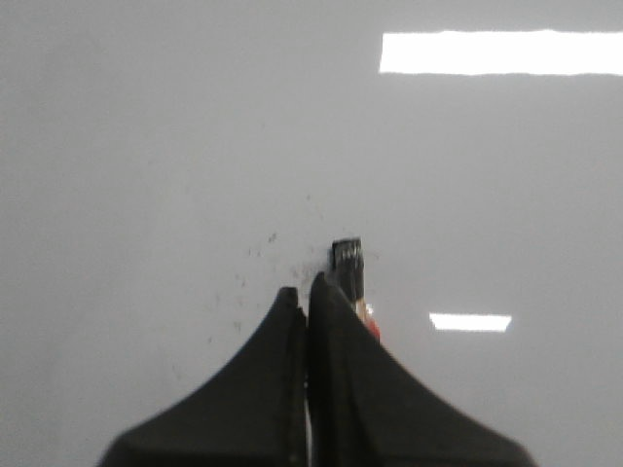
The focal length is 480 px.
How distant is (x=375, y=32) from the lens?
1.330 ft

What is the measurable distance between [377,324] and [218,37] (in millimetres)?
270

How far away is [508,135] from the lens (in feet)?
1.255

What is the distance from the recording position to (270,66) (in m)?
0.401

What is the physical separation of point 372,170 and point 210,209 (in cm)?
13.1

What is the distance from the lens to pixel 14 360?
0.343 meters

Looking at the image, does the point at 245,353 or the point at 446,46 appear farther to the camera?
the point at 446,46

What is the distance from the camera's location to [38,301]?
1.163ft

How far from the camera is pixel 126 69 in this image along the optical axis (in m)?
0.405

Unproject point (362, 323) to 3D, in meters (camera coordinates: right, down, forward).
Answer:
(0.011, 0.024, 0.102)

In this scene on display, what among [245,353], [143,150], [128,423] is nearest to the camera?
[245,353]

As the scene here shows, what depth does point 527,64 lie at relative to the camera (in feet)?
1.301

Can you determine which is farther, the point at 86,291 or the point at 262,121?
the point at 262,121

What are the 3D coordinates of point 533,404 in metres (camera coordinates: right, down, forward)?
(0.152, 0.132, 0.331)

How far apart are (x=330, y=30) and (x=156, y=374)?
30.4 centimetres

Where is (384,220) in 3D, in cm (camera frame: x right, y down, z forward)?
(5.6, 0.7, 36.7)

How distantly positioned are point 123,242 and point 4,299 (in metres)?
0.093

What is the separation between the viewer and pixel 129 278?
0.358 m

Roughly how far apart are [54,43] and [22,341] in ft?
0.811

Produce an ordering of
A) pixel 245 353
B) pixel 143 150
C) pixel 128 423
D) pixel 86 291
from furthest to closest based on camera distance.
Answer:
pixel 143 150
pixel 86 291
pixel 128 423
pixel 245 353

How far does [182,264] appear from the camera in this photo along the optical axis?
0.361 m

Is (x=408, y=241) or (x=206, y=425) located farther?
(x=408, y=241)

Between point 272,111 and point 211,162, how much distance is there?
0.065 meters
